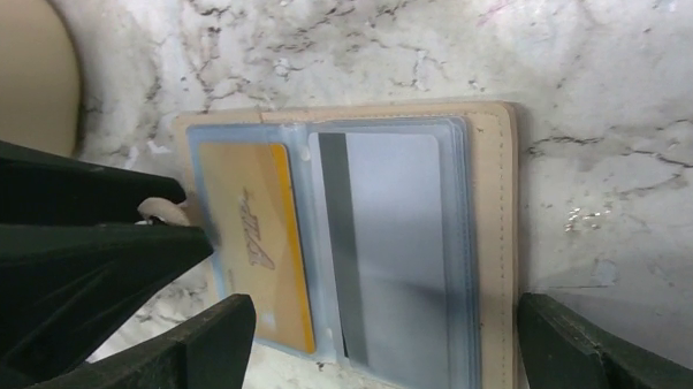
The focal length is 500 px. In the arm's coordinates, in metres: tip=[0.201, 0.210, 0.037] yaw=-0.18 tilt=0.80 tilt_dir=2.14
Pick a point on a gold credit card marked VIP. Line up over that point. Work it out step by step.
Gold credit card marked VIP: at (242, 167)
Spot straight below the gripper: (419, 285)
Offset right in the image ~ -0.082 m
Offset up in the image ~ 0.031 m
Image right, in the arm's axes = (cos(yaw), sin(yaw)) = (cos(-0.18), sin(-0.18)) = (0.984, -0.179)
Image up, in the arm's axes = (-sin(yaw), cos(yaw)) = (0.179, 0.984)
Move = offset right * image right + offset up * image up = -0.082 * (0.984, -0.179) + 0.031 * (0.179, 0.984) = (-0.075, 0.045) m
New position = tip + move = (0.201, 0.210) + (-0.075, 0.045) = (0.126, 0.255) m
Distance to move = sqrt((-0.075)**2 + 0.045**2) = 0.087 m
Lined up before the move (within 0.02 m)? 0.087 >= 0.02, so no
